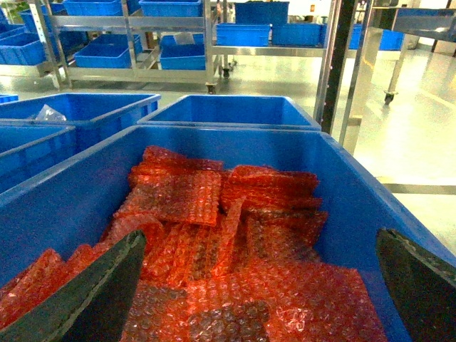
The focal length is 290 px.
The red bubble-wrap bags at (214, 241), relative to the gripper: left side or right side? left
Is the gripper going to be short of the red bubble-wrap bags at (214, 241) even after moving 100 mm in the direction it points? yes
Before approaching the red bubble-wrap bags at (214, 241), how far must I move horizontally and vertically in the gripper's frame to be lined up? 34 mm left, 162 mm down
